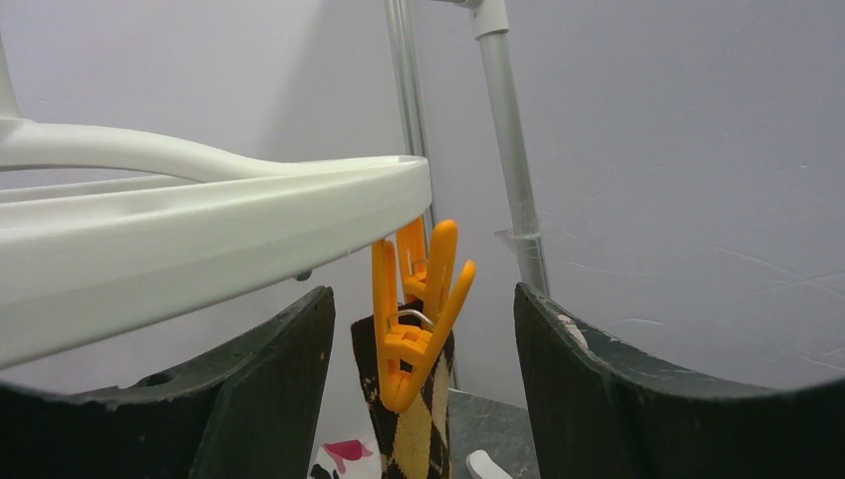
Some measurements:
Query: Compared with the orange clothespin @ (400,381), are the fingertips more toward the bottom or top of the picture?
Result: Top.
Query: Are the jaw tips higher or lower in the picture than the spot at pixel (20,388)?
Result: Higher.
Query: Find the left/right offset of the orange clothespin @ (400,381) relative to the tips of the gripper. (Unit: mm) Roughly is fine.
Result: Left by 9 mm.
